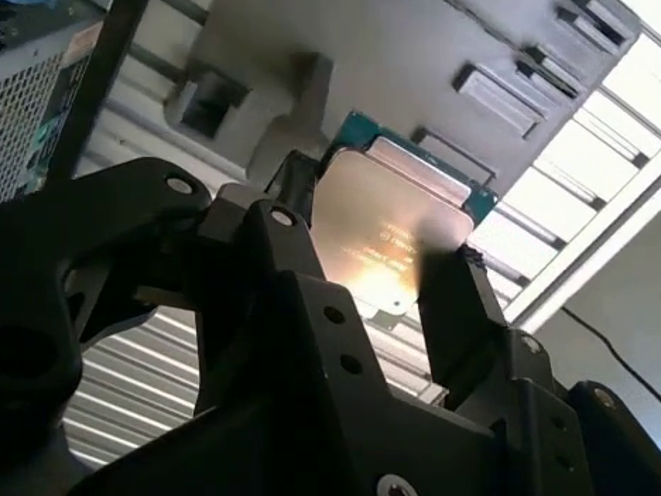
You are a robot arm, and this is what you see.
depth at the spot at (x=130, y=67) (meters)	0.345
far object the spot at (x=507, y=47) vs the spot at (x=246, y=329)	spot at (x=507, y=47)
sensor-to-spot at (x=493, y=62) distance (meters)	0.328
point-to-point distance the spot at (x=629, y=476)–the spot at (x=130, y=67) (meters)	0.340
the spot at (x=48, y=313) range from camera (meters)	0.070
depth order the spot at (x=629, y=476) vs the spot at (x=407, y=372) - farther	spot at (x=407, y=372)
